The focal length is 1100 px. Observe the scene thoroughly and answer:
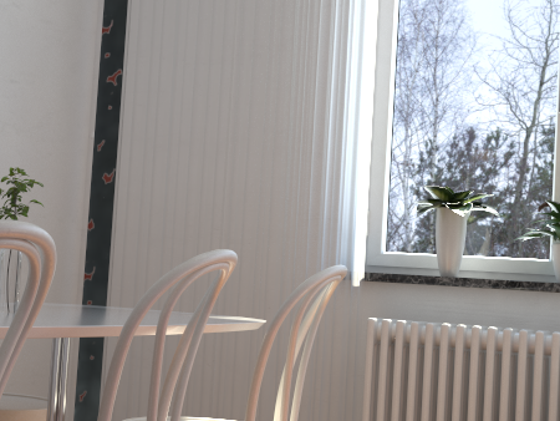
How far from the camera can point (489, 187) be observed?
13.3ft

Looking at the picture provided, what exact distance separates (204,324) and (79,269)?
2.38 meters

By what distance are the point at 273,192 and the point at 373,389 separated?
0.80 metres

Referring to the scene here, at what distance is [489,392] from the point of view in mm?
3523

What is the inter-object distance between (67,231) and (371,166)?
3.97 feet

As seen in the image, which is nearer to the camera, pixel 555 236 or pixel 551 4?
pixel 555 236

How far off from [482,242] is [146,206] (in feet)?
4.14

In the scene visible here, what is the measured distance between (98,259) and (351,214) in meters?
1.09

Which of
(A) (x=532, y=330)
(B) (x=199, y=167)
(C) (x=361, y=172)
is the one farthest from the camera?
(B) (x=199, y=167)

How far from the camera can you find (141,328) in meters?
2.02

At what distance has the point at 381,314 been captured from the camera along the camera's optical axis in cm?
391

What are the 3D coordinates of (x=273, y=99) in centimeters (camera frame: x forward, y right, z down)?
(407, -3, -41)

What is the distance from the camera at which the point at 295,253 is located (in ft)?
13.0

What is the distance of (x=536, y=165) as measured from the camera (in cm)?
401

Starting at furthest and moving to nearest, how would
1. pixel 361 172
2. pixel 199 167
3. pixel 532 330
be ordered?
pixel 199 167 → pixel 361 172 → pixel 532 330

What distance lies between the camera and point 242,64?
161 inches

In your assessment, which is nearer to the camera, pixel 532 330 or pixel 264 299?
pixel 532 330

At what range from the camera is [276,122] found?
4.03m

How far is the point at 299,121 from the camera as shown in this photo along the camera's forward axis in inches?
158

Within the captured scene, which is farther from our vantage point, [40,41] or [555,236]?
[40,41]

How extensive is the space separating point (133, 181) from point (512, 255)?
4.71 ft

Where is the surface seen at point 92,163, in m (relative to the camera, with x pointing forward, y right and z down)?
(4.43, -0.76, -0.19)

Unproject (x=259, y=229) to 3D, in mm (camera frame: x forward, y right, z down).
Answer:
(4015, -76, 70)
